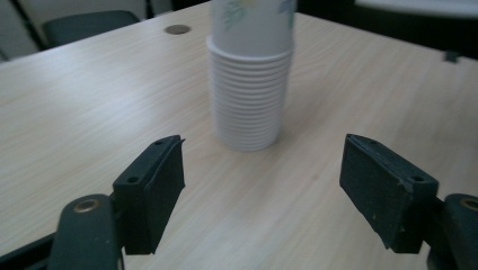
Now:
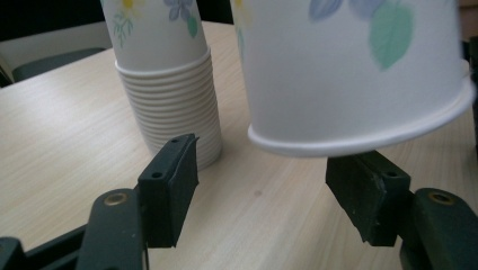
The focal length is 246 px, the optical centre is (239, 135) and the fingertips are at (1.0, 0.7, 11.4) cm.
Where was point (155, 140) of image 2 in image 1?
[224, 117]
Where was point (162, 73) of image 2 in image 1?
[254, 60]
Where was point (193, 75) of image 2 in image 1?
[279, 65]
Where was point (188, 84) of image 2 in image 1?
[273, 73]
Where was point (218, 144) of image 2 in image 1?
[278, 127]
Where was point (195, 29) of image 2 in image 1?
[292, 22]
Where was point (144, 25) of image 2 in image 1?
[255, 15]
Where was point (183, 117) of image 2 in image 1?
[260, 101]
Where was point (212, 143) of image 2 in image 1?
[275, 126]
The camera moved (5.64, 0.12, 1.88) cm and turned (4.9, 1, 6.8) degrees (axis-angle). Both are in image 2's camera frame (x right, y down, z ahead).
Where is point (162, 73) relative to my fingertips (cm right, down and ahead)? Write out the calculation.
In image 1: (254, 60)
Lens distortion: small
With the camera's turn undone = (254, 60) rotated by (-4.9, -1, -6.8) degrees = (242, 81)
Parallax in x = 242 - 162 = 80 px
Pixels from centre = 242 - 239 = 3 px
Depth = (focal length * move right - pixels from centre * move ahead) / parallax = (246 * 5.64 - 3 * 1.88) / 80 = (1387.44 - 5.64) / 80 = 1381.8 / 80 = 17.3 cm
Right of the camera = (x - centre x) * depth / focal length = (162 - 239) * 17.3 / 246 = -5.4 cm
Down from the camera = (y - centre y) * depth / focal length = (73 - 135) * 17.3 / 246 = -4.4 cm
Offset = (right, down, depth) - fingertips = (-5.4, -4.4, 17.3) - (1.0, 0.7, 11.4) = (-6.4, -5.1, 5.9) cm
Would the fingertips close on that exact spot? no
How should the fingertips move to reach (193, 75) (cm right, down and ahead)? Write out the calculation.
In image 1: (279, 65)
Lens distortion: small
With the camera's turn undone = (279, 65) rotated by (-4.9, -1, -6.8) degrees = (267, 83)
Parallax in x = 267 - 193 = 74 px
Pixels from centre = 267 - 239 = 28 px
Depth = (focal length * move right - pixels from centre * move ahead) / parallax = (246 * 5.64 - 28 * 1.88) / 74 = (1387.44 - 52.64) / 74 = 1334.8 / 74 = 18.0 cm
Right of the camera = (x - centre x) * depth / focal length = (193 - 239) * 18.0 / 246 = -3.4 cm
Down from the camera = (y - centre y) * depth / focal length = (75 - 135) * 18.0 / 246 = -4.4 cm
Offset = (right, down, depth) - fingertips = (-3.4, -4.4, 18.0) - (1.0, 0.7, 11.4) = (-4.4, -5.1, 6.6) cm
Would the fingertips close on that exact spot? no
